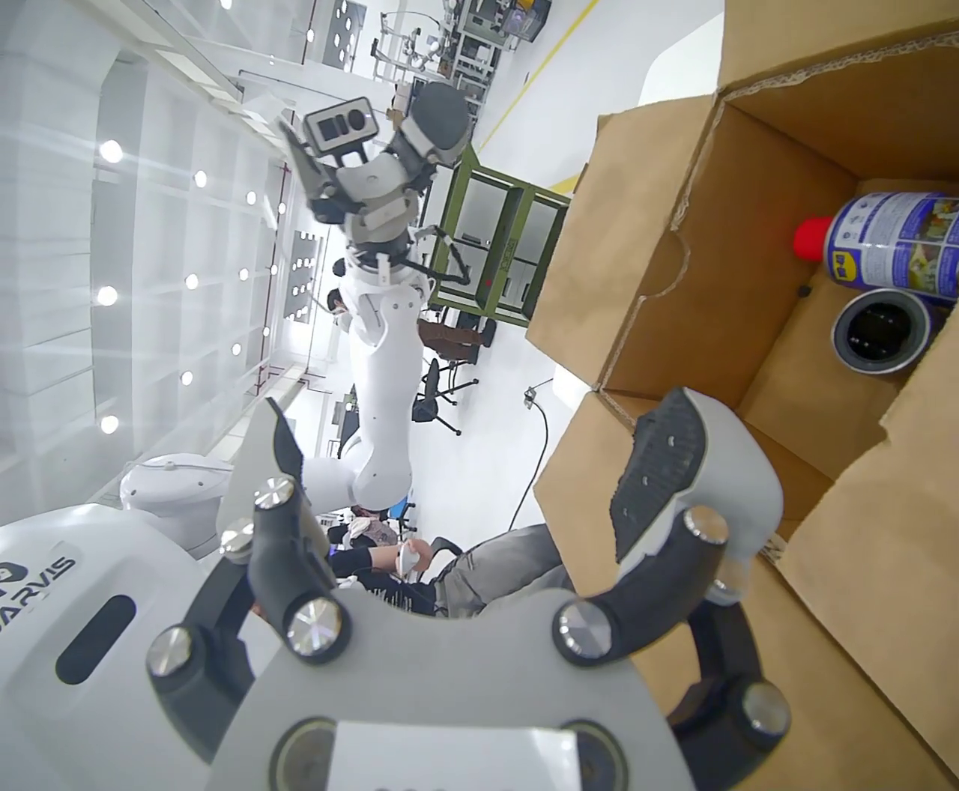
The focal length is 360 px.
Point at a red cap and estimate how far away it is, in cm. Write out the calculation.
Pixel: (811, 234)
Edges: (806, 259), (815, 218)
Span in the image = sqrt((815 - 806)^2 + (259 - 218)^2) = 42 px
True span: about 3.0 cm
Depth = focal length * true span / span in the image = 360 * 3.0 / 42 = 25.7 cm
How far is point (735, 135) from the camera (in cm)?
23.5
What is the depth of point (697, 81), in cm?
45.4
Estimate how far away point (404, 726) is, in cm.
4.9
